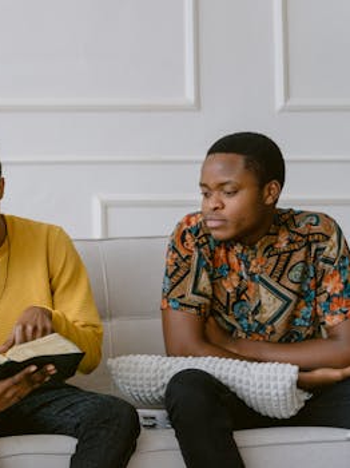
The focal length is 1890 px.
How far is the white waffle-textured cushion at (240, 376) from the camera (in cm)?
347.4
